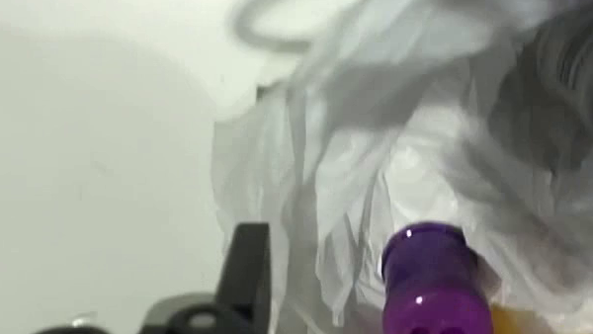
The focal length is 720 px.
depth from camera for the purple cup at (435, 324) That's 294mm.
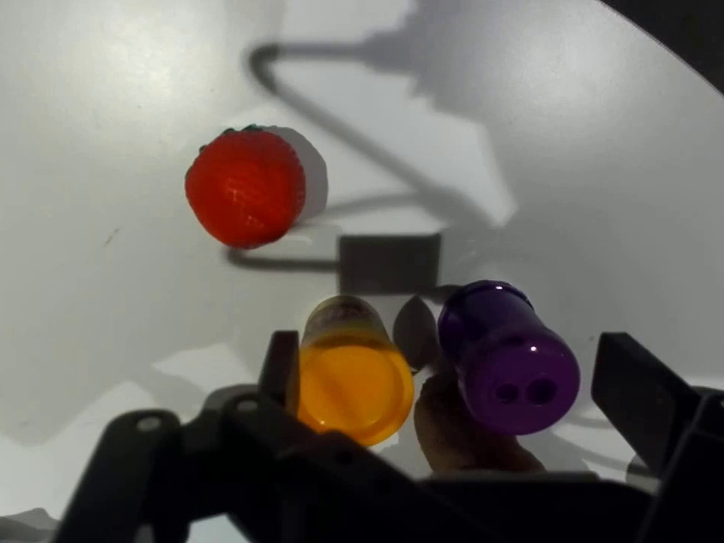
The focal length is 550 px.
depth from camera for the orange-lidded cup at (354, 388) That's 210mm.
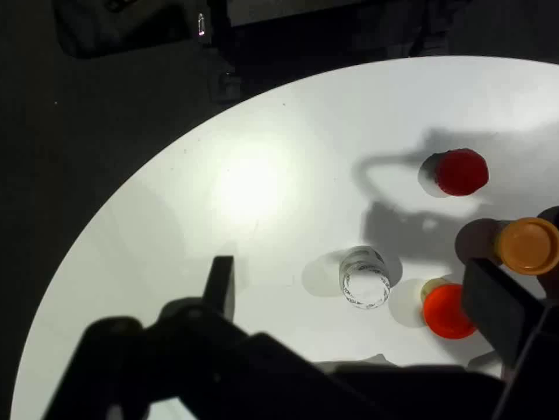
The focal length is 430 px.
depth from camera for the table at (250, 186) That's 465mm.
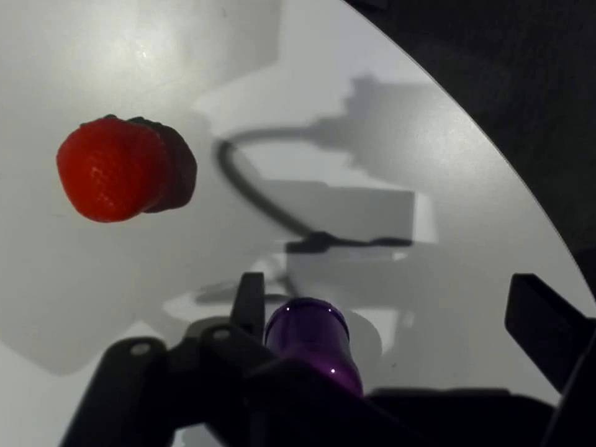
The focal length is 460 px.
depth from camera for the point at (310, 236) That's 236mm.
